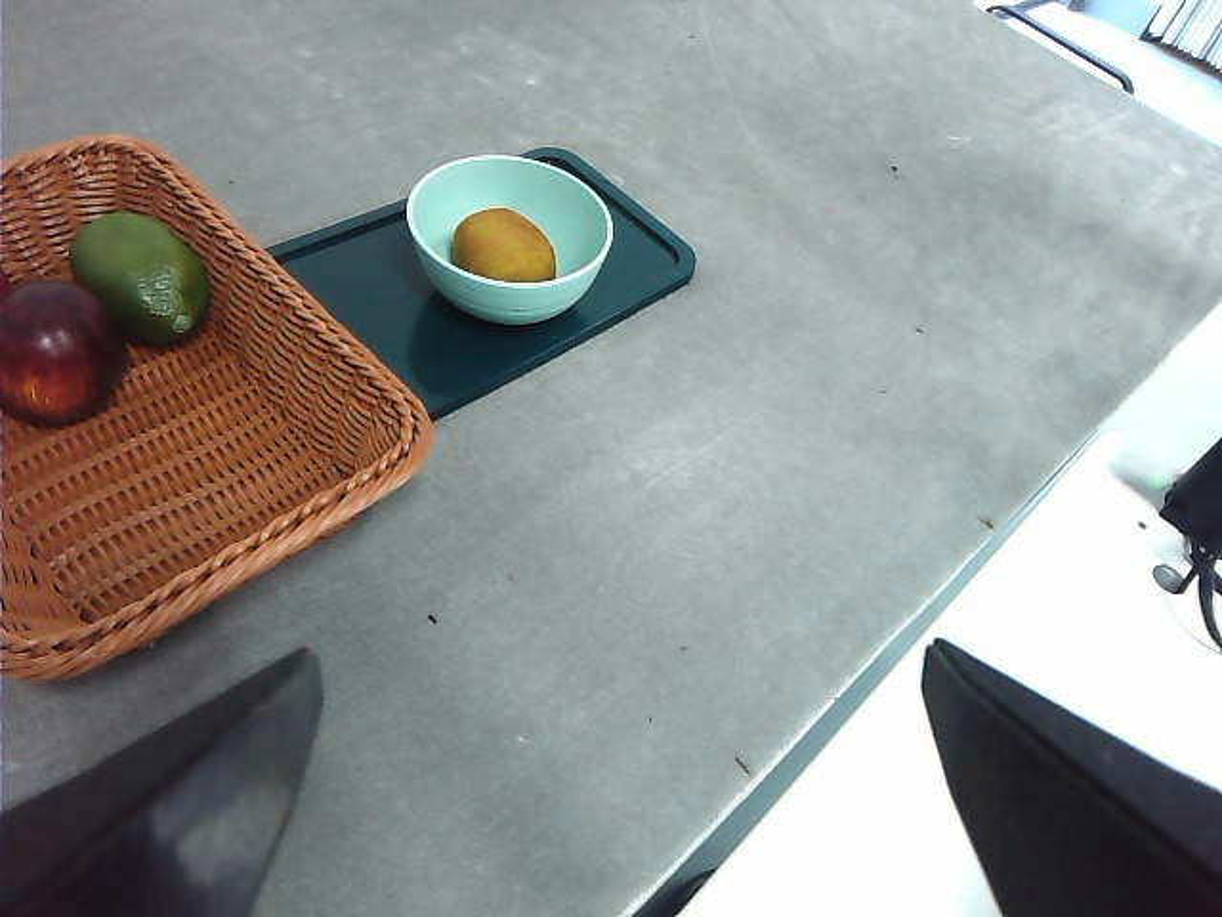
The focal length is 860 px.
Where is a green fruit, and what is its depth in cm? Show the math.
Position in the image: (146, 276)
Endpoints: (95, 219), (191, 331)
Apparent span = sqrt((191 - 95)**2 + (331 - 219)**2) = 148 px
Actual span ~ 7.4 cm
Distance from the camera = focal length * actual span / apparent span = 860 * 7.4 / 148 = 43.0 cm
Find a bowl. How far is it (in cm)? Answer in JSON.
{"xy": [558, 201], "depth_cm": 55.3}
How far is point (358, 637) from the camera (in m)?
0.397
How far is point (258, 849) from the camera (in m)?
0.105
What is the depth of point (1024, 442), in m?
0.555
